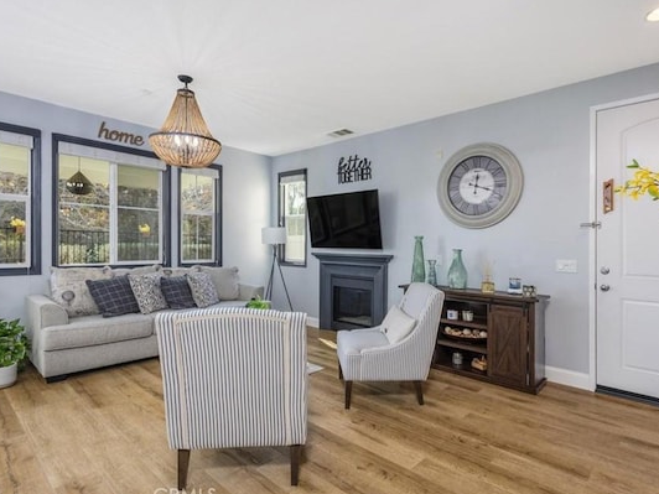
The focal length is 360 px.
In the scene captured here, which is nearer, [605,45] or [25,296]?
[605,45]

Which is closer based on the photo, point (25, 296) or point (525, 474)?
point (525, 474)

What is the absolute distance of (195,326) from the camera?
5.78 feet

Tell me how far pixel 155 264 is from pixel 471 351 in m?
3.88

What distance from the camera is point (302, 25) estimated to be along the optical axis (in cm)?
238

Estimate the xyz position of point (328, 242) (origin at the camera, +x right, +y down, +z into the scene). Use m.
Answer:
(0.00, -0.07, 4.99)

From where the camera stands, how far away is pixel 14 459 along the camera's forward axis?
84.4 inches

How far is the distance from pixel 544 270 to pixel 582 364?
2.83ft

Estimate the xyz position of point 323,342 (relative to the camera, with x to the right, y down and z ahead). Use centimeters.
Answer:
(-6, 119, 455)

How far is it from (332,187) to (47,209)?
3275 mm

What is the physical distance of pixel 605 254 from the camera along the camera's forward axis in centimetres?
301

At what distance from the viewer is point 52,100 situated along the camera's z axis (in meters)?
3.81

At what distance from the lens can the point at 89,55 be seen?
2.82 m

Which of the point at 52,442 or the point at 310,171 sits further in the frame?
the point at 310,171

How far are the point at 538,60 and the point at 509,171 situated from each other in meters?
1.02

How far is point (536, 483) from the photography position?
74.7 inches

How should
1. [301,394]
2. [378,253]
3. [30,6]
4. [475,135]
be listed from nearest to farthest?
[301,394] < [30,6] < [475,135] < [378,253]

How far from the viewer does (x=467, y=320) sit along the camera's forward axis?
3.46 m

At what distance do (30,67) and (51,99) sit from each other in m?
0.79

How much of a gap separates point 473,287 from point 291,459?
2.59m

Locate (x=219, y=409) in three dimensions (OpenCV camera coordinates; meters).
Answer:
(-0.55, 0.82, 1.86)

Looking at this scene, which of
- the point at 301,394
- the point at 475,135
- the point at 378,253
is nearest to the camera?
the point at 301,394

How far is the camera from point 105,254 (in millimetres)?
4383
